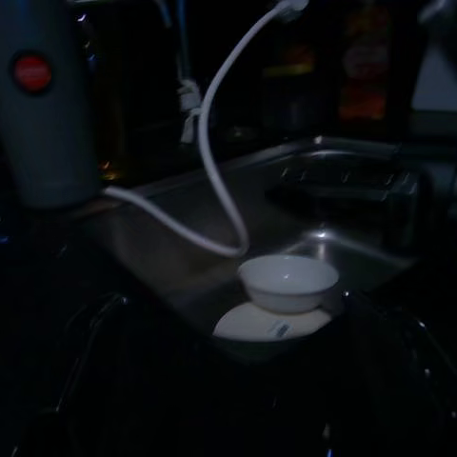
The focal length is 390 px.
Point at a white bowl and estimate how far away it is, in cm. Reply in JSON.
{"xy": [272, 289], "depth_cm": 55.0}
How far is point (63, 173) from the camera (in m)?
0.46
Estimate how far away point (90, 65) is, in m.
0.49
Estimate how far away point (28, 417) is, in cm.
6.3
